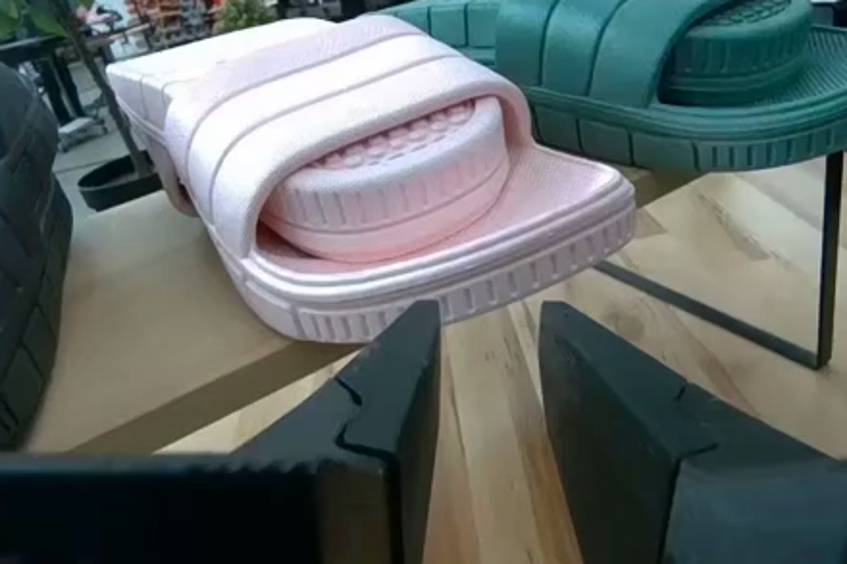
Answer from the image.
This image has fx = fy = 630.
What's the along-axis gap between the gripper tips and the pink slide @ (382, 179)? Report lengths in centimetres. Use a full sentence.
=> Moving straight along its axis, the tool tip reaches the level of the pink slide @ (382, 179) after 4.3 centimetres.
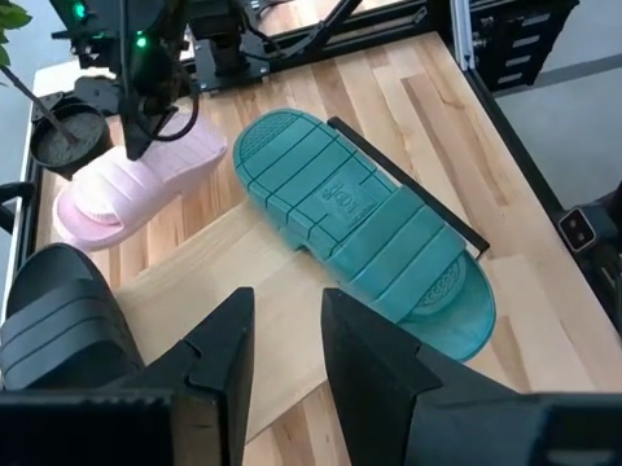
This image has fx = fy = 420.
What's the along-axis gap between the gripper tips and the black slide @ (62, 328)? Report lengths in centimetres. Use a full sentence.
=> Moving straight along its axis, the tool tip reaches the level of the black slide @ (62, 328) after 18.4 centimetres.
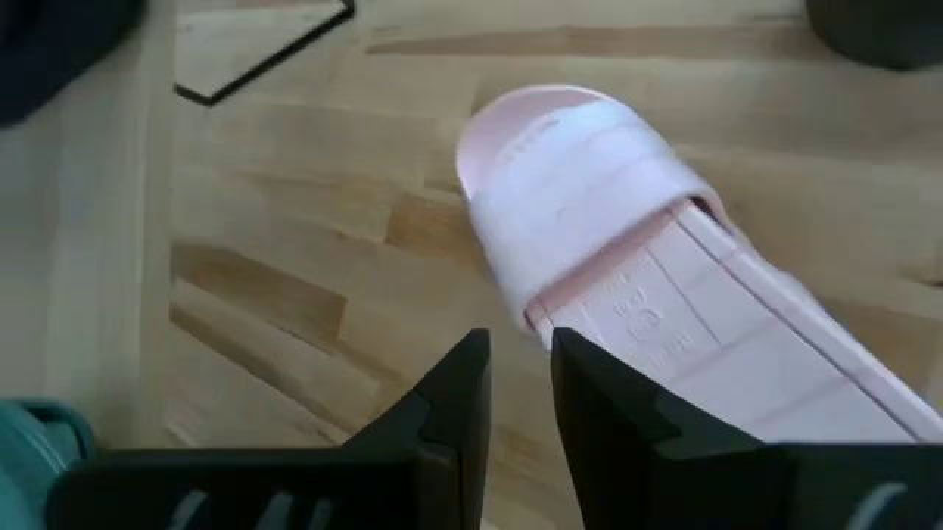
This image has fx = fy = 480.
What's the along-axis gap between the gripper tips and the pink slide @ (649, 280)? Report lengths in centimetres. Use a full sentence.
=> Moving straight along its axis, the tool tip reaches the level of the pink slide @ (649, 280) after 7.8 centimetres.
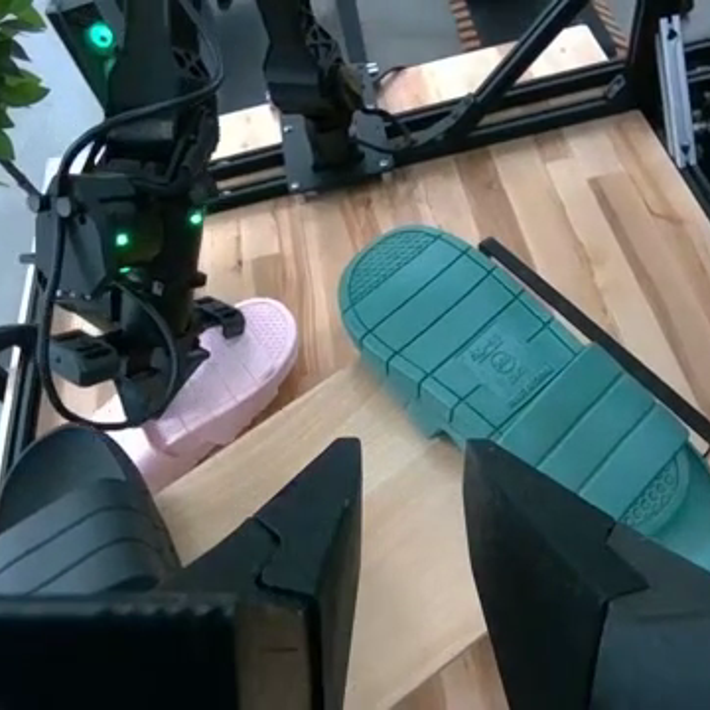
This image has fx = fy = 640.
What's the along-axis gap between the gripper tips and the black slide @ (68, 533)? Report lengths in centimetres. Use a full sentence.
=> Moving straight along its axis, the tool tip reaches the level of the black slide @ (68, 533) after 18.5 centimetres.
